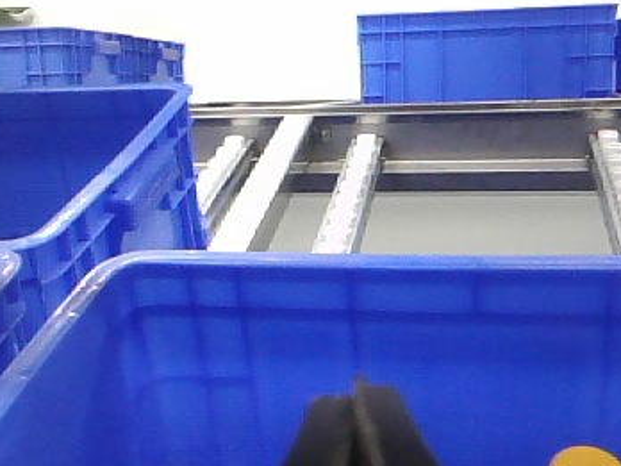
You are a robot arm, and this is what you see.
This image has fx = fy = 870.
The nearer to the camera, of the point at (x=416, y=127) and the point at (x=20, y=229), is the point at (x=20, y=229).
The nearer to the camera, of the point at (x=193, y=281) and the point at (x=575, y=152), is the point at (x=193, y=281).
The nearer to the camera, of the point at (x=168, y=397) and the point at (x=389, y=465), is the point at (x=389, y=465).
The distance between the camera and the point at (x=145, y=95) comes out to 773 millimetres.
